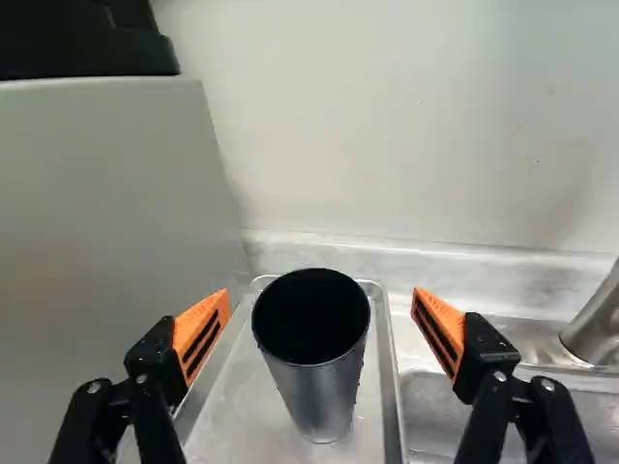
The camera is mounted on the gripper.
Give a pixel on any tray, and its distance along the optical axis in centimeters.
[226, 432], 24.7 cm
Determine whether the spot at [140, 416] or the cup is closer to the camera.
spot at [140, 416]
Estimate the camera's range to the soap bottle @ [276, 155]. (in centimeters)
not in view
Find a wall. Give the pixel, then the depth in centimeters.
[388, 126], 29.7 cm
